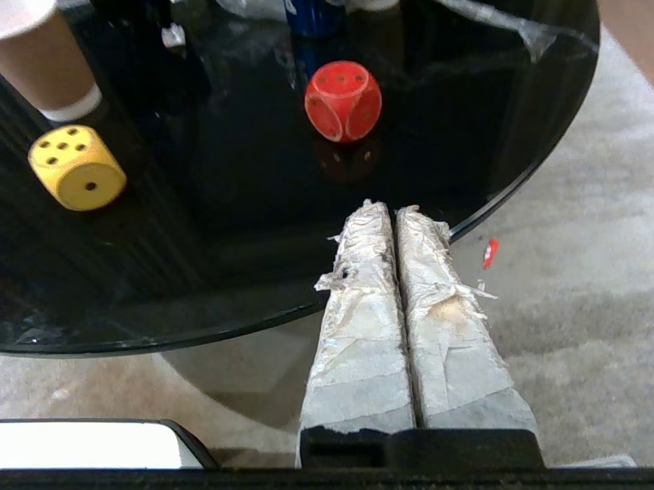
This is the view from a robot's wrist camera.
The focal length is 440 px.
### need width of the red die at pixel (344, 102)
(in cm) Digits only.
6.7

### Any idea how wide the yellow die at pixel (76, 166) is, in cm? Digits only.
5.3

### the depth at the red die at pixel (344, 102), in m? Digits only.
0.352

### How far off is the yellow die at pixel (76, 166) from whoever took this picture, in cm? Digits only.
32.8

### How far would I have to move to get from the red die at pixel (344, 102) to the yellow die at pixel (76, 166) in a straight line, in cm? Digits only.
20.9

